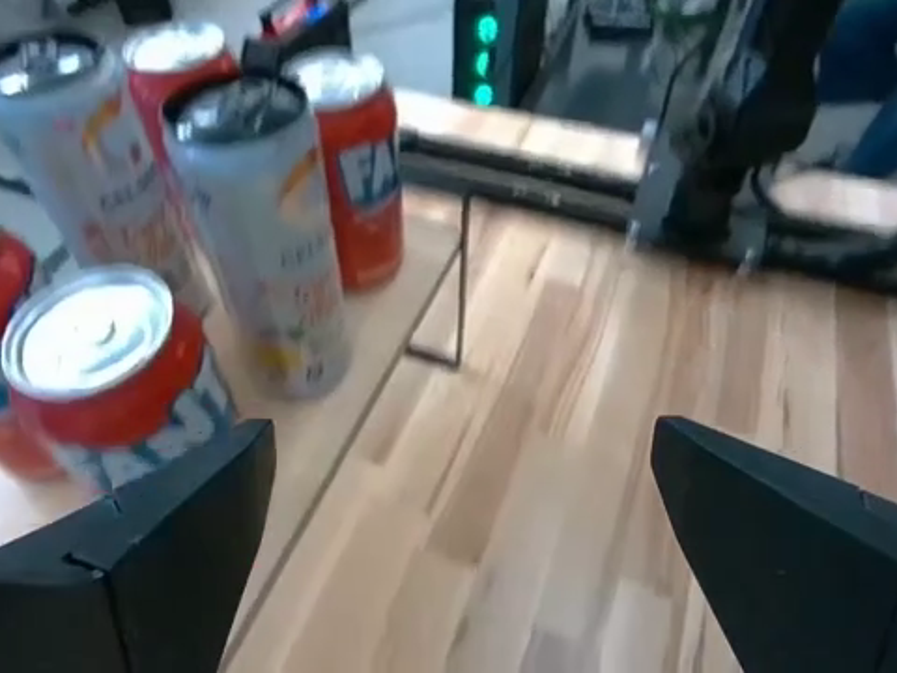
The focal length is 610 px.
If a text caption were centered exactly between the tall silver black-topped can @ (243, 139) and the white can @ (47, 77), on which side of the caption would the white can @ (47, 77) be: right or left?
left
Measuring each object's horizontal distance from the right edge of the image, which is closer, the white can @ (47, 77) or the tall silver black-topped can @ (243, 139)?
the tall silver black-topped can
